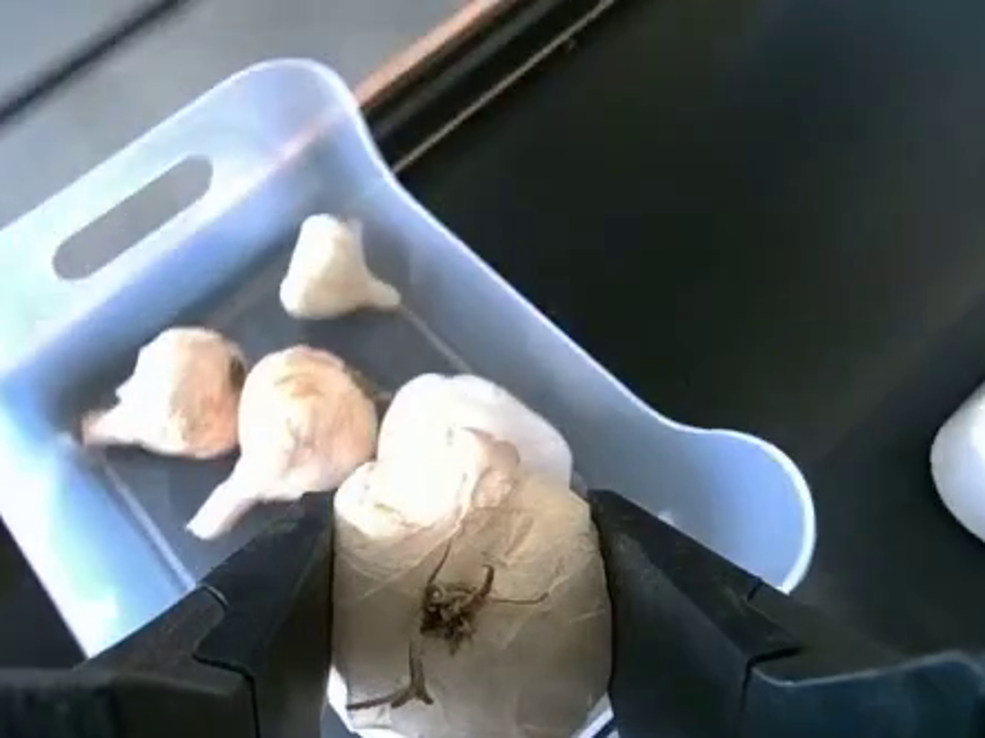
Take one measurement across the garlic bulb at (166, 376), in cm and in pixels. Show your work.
True size ≈ 3.8 cm
Edge pixels: (157, 451), (172, 330)
Size in the image = √((172 − 157)² + (451 − 330)²) = 122 px
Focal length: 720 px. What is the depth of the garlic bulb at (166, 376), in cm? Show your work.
Depth = focal length × true size ÷ size in the image = 720 × 3.8 ÷ 122 = 22.4 cm
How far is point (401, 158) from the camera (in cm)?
28.9
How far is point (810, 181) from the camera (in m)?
0.273
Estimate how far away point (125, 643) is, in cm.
6.2
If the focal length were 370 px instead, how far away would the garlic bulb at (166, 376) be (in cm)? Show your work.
Depth = focal length × true size ÷ size in the image = 370 × 3.8 ÷ 122 = 11.5 cm
